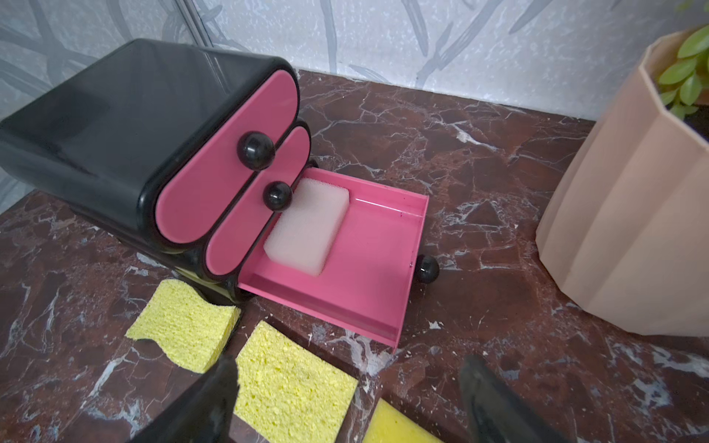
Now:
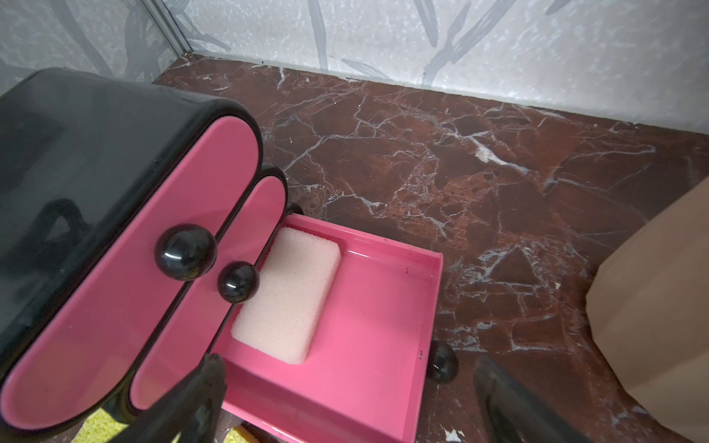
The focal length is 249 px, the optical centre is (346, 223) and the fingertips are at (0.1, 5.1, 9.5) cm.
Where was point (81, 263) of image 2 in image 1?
[202, 135]
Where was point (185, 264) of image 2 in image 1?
[256, 156]
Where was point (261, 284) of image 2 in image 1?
[287, 216]
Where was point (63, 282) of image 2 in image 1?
[193, 143]
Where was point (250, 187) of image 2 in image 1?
[289, 129]
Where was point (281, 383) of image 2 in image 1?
[301, 290]
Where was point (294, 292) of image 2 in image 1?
[313, 222]
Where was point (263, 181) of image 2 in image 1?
[297, 128]
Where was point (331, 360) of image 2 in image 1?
[341, 273]
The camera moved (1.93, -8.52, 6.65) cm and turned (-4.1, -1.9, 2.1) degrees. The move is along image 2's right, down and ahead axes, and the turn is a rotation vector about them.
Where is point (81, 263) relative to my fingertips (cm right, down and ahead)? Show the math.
Match in image 1: (202, 135)
Lens distortion: small, but non-square pixels can throw off triangulation
Depth ≈ 11.3 cm
Right of the camera = (x - centre x) · depth / focal length = (81 - 346) · 11.3 / 249 = -12.0 cm
Down from the camera = (y - centre y) · depth / focal length = (263 - 223) · 11.3 / 249 = 1.8 cm
From the fingertips = (right, down, depth) - fingertips = (-12.0, 1.8, 11.3) - (0.1, 5.1, 9.5) = (-12.1, -3.3, 1.8) cm
Between the fingers? no
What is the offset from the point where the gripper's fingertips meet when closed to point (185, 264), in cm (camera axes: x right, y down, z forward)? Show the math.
Match in image 1: (256, 156)
Lens distortion: small
With the camera's turn undone = (256, 156) rotated by (4.1, 1.9, -2.1) degrees = (261, 141)
Shift in y = 141 - 264 = -123 px
Pixels from centre = 141 - 223 = -82 px
Depth = (focal length · move down - pixels from centre · move ahead) / shift = (249 · (-8.52) - (-82) · 6.65) / (-123) = (-2121.48 - (-545.3)) / (-123) = -1576.18 / (-123) = 12.8 cm
Right of the camera ≈ -8.3 cm
Down from the camera ≈ 1.9 cm
From the fingertips = (right, down, depth) - fingertips = (-8.3, 1.9, 12.8) - (0.1, 5.1, 9.5) = (-8.4, -3.2, 3.3) cm
Between the fingers? no
